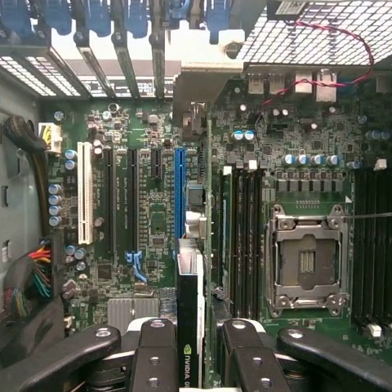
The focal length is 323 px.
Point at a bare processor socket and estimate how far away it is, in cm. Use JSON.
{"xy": [305, 262], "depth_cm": 29.0}
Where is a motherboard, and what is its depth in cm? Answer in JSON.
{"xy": [154, 228], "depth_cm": 28.6}
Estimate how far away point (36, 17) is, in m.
0.166
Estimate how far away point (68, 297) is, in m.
0.276
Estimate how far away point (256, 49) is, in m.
0.221
